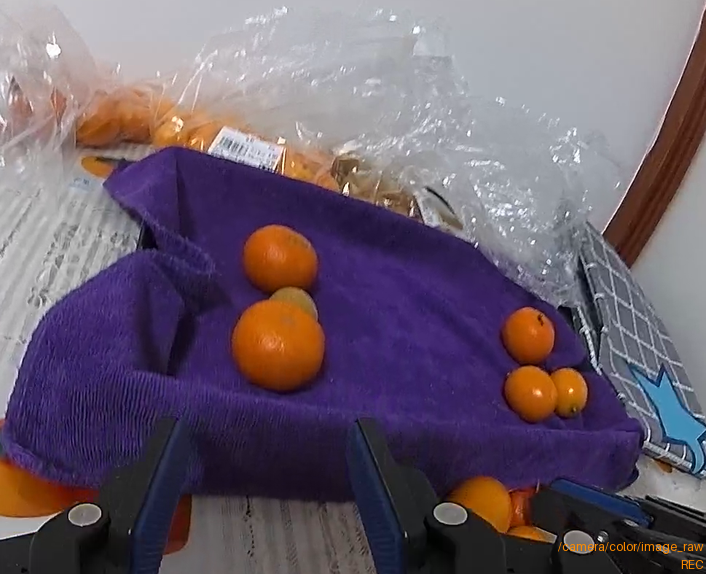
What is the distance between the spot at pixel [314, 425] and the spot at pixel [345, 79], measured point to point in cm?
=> It comes to 36.0 centimetres.
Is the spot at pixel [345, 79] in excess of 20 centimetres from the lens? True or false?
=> true
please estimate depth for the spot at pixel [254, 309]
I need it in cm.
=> 18.5 centimetres.
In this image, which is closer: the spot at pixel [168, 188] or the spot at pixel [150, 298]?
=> Closer: the spot at pixel [150, 298]
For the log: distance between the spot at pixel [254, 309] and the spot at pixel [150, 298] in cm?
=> Around 4.4 centimetres, point to point.
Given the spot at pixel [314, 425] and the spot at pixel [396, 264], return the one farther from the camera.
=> The spot at pixel [396, 264] is the more distant one.
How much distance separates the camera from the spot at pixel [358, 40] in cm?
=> Somewhere near 36.8 centimetres.
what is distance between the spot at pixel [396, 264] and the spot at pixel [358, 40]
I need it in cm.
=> 21.0 centimetres or so.
